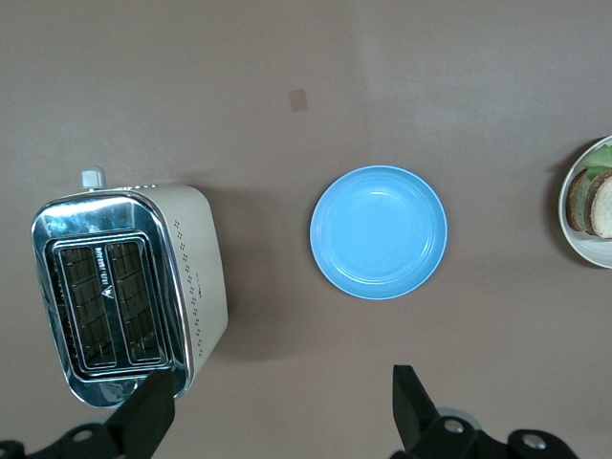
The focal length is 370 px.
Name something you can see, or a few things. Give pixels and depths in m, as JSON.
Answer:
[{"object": "blue plate", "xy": [379, 231], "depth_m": 0.554}, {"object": "beige plate", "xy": [566, 215], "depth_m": 0.542}, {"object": "sandwich", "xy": [593, 203], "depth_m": 0.501}]

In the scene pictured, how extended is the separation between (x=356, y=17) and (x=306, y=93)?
123mm

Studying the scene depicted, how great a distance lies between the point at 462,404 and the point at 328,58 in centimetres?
58.2

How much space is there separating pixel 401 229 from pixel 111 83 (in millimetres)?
477

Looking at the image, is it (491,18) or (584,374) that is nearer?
(491,18)

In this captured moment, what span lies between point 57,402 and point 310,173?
1.899 feet

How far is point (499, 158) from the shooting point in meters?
0.539

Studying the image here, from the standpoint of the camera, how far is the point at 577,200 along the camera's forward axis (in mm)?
530

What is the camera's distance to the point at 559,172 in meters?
0.540

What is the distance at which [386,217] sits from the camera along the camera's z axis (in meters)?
0.550

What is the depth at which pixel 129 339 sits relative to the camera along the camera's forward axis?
0.417 meters

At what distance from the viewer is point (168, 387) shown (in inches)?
5.74

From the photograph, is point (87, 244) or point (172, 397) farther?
point (87, 244)

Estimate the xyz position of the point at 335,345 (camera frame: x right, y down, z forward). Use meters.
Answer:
(0.042, 0.180, 0.595)

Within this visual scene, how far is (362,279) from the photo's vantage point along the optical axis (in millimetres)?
566

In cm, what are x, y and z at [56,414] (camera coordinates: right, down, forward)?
(-43.5, 31.2, 63.3)

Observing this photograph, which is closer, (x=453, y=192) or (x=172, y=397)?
(x=172, y=397)

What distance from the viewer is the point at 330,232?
1.819 feet
